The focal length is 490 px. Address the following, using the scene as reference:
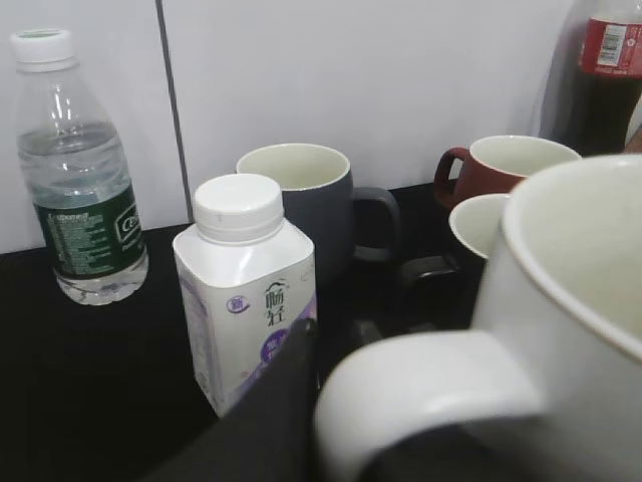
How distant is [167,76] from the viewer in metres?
0.371

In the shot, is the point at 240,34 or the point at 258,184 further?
the point at 240,34

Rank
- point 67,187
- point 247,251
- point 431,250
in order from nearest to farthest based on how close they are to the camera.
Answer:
1. point 247,251
2. point 67,187
3. point 431,250

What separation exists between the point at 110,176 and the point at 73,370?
11.4cm

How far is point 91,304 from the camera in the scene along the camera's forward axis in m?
0.328

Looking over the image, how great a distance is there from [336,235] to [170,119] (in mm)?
168

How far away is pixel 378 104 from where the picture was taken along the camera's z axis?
441 mm

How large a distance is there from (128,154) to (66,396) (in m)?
0.193

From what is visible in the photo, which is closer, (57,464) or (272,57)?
(57,464)

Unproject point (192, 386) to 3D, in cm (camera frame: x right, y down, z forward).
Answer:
(-7.0, 8.8, 26.9)

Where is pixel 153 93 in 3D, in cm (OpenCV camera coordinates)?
(-12.6, -9.8, 37.4)

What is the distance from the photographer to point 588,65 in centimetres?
44.6

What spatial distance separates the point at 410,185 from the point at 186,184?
0.218 meters

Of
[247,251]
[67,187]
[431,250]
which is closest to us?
[247,251]

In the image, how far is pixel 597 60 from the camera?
0.437 metres

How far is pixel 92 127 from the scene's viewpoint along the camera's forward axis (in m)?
0.295

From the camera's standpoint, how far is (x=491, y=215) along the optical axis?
287 millimetres

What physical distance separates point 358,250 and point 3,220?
0.267 meters

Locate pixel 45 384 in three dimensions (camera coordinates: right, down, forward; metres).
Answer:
(-0.150, 0.087, 0.270)

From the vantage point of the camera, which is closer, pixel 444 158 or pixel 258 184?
pixel 258 184

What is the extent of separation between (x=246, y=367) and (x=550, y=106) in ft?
1.407

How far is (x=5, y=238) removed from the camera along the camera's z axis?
380mm

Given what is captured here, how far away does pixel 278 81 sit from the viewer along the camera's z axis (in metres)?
0.401
